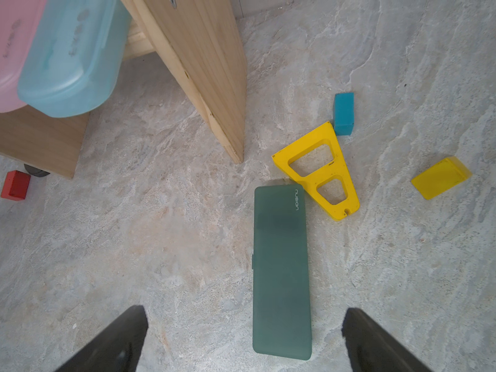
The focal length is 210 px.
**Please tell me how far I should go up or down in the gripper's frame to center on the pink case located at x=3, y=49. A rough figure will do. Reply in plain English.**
The up/down move of the end effector in its own frame that lines it up with the pink case located at x=3, y=49 is 11cm up.

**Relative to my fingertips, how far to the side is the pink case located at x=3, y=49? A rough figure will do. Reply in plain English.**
The side-to-side move that centers the gripper on the pink case located at x=3, y=49 is 19cm left.

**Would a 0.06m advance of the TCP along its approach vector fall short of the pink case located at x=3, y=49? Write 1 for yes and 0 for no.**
1

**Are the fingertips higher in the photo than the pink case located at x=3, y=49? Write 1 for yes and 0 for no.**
0.

